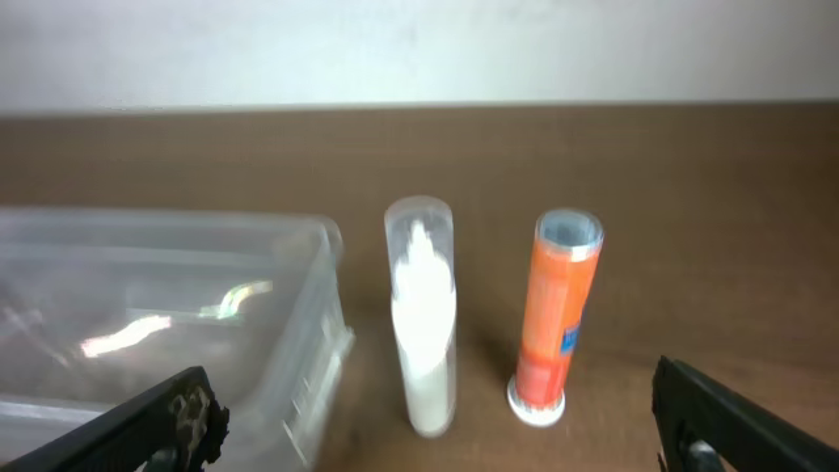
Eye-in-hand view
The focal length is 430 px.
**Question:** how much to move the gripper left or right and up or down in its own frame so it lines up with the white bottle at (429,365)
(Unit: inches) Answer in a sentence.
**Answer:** It's 0.2 inches right and 2.9 inches down.

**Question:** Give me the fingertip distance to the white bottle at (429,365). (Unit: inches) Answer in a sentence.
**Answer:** The white bottle at (429,365) is 4.6 inches away.

